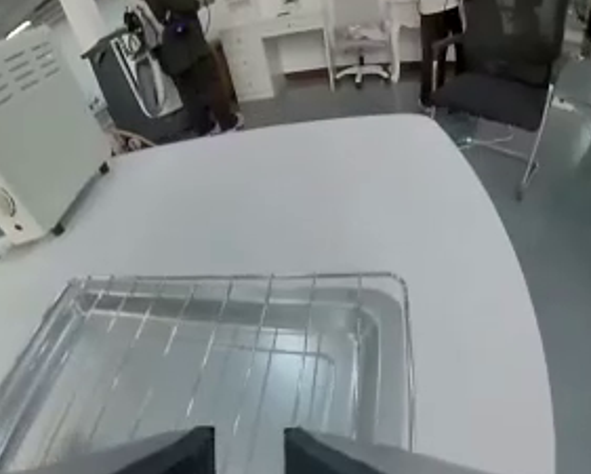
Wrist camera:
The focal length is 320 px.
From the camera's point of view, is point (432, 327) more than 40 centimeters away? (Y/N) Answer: N
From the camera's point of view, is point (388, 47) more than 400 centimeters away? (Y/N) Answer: N
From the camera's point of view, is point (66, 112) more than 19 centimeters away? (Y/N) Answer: Y
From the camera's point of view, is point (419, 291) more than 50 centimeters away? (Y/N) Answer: N
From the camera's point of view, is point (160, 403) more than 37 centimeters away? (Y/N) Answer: N
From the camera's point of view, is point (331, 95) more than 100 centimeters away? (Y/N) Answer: Y
